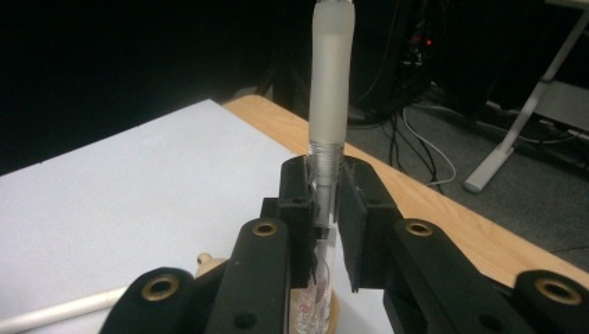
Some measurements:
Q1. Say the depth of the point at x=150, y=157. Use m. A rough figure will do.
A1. 0.39 metres

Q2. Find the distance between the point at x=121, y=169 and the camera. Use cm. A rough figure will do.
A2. 37 centimetres

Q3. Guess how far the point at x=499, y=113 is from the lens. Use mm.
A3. 1735 millimetres

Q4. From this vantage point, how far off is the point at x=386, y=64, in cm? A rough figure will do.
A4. 135 centimetres

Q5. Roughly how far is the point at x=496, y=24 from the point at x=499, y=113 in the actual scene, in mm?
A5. 621 millimetres

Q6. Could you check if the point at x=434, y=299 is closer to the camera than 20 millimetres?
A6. No

